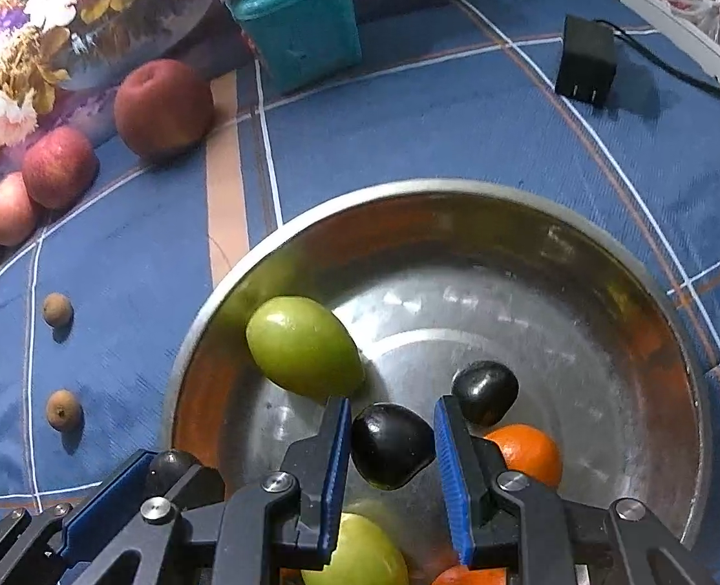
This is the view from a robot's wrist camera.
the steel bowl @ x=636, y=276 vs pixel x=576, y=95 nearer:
The steel bowl @ x=636, y=276.
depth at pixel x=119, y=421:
7.7 inches.
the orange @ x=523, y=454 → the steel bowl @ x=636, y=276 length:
3.5 inches.
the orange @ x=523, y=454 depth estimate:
4.9 inches.
